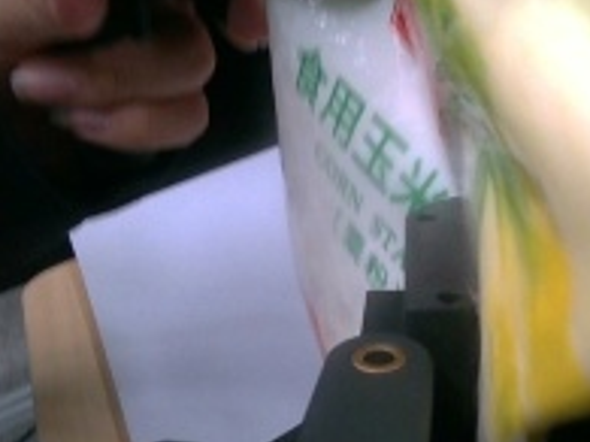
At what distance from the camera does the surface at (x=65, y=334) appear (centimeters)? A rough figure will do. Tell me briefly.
The distance between the lens and the surface at (x=65, y=334) is 51 cm.
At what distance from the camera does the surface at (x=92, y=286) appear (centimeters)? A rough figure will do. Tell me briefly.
The distance between the lens and the surface at (x=92, y=286) is 52 cm.
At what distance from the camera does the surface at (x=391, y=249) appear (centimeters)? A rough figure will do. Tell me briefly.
The distance between the lens and the surface at (x=391, y=249) is 14 cm.
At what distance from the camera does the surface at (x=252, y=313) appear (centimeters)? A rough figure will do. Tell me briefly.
The distance between the lens and the surface at (x=252, y=313) is 45 cm.
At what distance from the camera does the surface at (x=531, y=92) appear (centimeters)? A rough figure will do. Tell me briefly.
The distance between the lens and the surface at (x=531, y=92) is 7 cm.
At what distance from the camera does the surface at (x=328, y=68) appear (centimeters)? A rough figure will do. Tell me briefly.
The distance between the lens and the surface at (x=328, y=68) is 13 cm.
